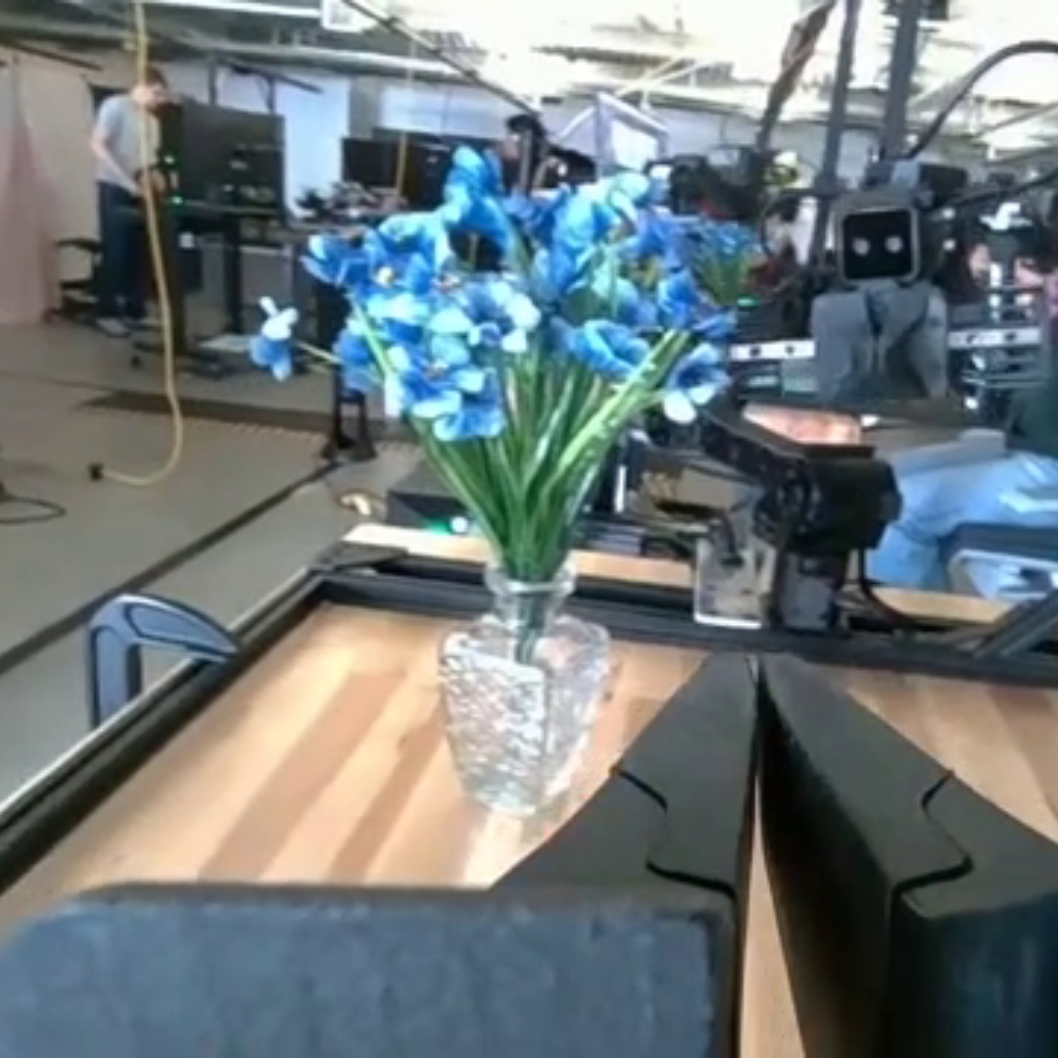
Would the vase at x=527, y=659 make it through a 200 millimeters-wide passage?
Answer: yes
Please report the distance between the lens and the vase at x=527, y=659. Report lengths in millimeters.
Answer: 460 millimeters
